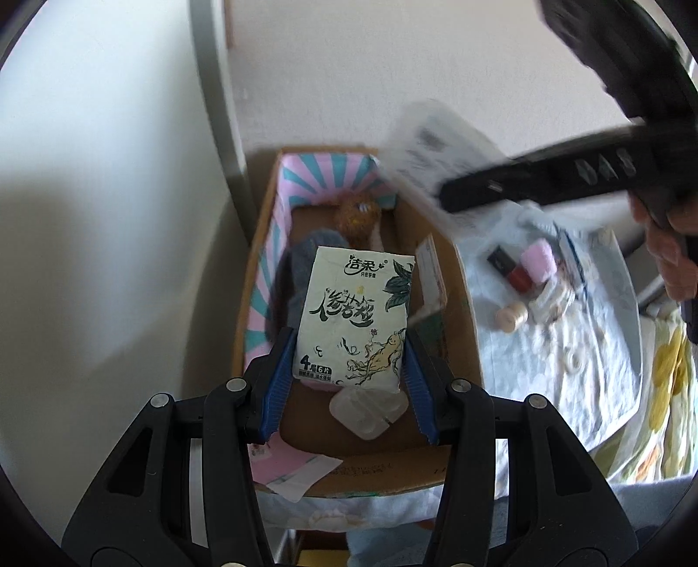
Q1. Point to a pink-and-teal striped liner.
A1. (323, 179)

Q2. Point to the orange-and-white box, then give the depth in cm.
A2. No orange-and-white box in view.

